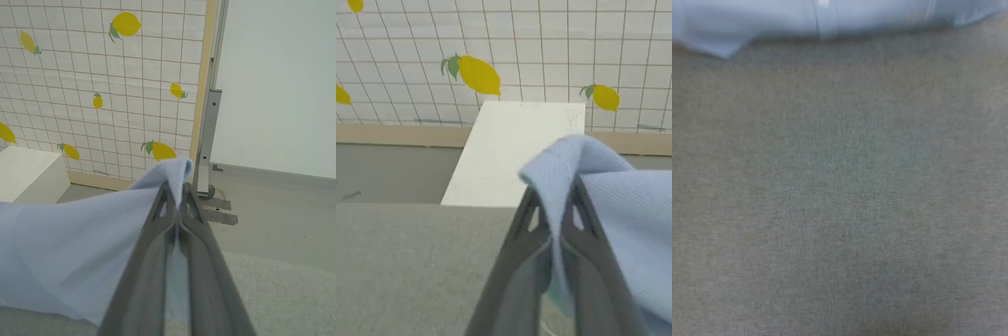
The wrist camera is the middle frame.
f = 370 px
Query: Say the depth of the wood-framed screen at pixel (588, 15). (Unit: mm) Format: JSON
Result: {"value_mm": 574}
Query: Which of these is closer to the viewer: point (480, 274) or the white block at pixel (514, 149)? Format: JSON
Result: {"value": "point (480, 274)"}
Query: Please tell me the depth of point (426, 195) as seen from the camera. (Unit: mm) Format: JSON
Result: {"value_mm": 761}
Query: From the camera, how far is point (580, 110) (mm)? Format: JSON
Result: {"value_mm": 679}
